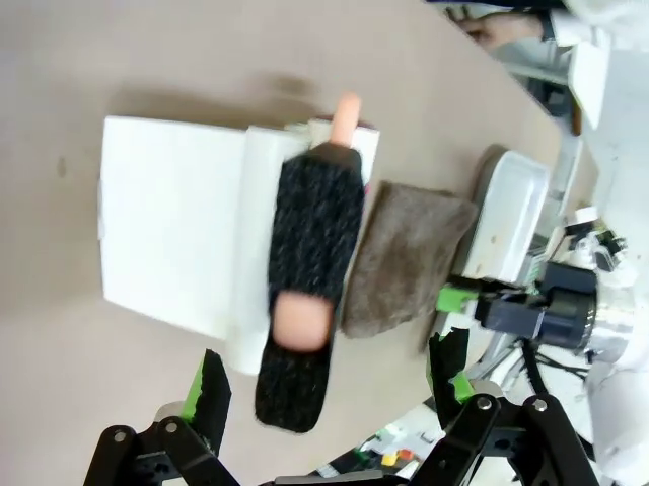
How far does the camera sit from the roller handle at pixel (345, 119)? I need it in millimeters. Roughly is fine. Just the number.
176
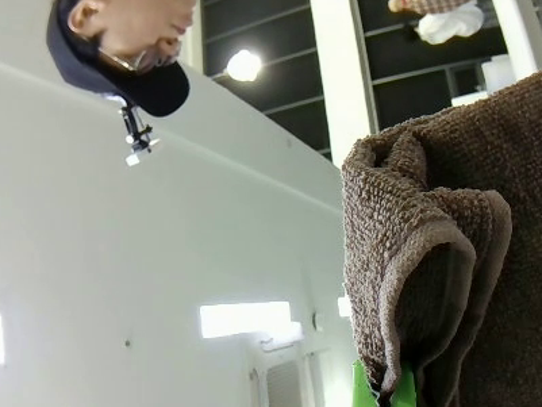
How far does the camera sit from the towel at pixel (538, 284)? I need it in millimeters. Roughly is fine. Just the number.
135
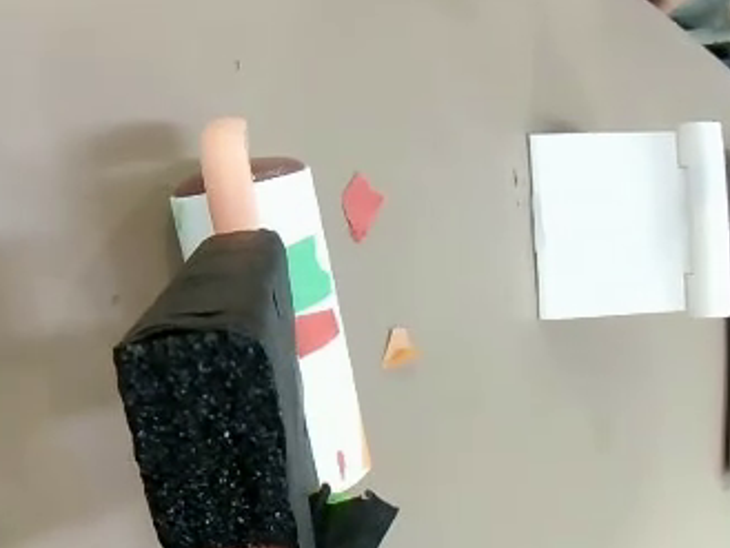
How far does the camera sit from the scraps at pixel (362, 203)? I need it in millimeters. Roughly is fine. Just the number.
322
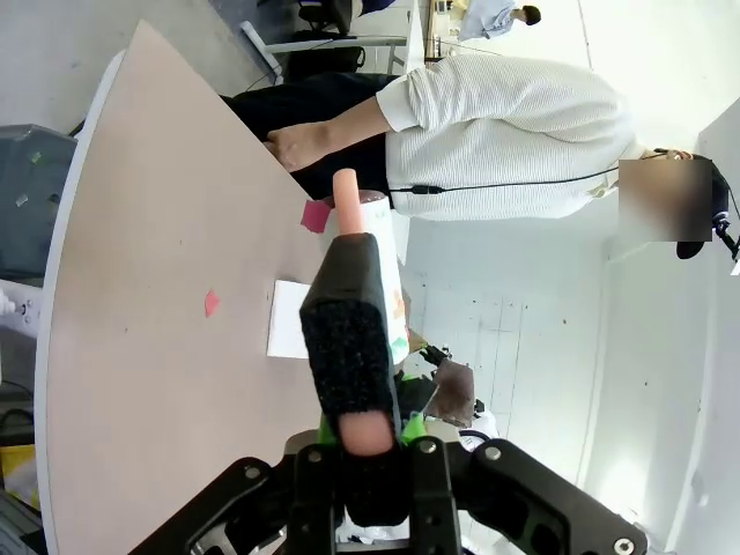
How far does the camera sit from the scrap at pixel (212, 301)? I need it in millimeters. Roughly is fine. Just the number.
395
